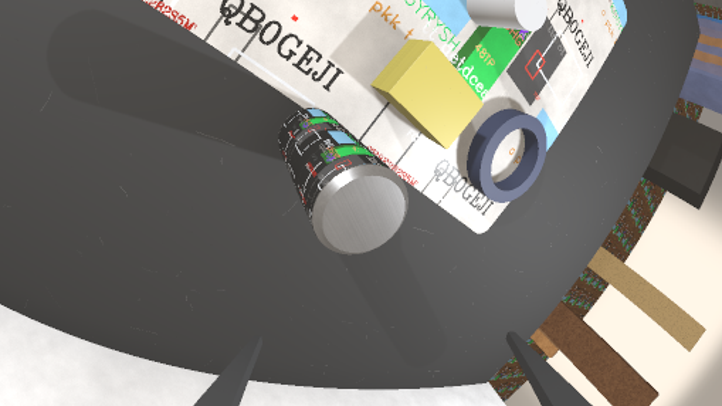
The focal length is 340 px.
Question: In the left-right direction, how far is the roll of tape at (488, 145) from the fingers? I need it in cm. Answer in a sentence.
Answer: In the left-right direction, the roll of tape at (488, 145) is displaced from the claw by 11.8 cm right.

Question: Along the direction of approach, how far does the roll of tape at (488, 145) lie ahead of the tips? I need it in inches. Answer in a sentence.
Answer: Only counting the approach direction, the roll of tape at (488, 145) is forward of the fingertip plane by 8.8 in.

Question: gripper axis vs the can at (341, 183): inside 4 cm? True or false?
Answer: False.

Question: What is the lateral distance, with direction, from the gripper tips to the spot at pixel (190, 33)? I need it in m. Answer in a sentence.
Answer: Relative to the jaws, the side-to-side position of the spot at pixel (190, 33) is 0.137 m left.

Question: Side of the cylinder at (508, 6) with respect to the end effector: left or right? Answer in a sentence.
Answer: The side of the gripper that the cylinder at (508, 6) is on is the right.

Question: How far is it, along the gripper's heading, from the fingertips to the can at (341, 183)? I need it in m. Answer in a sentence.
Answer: The approach depth from the fingertips to the can at (341, 183) is about 0.049 m.

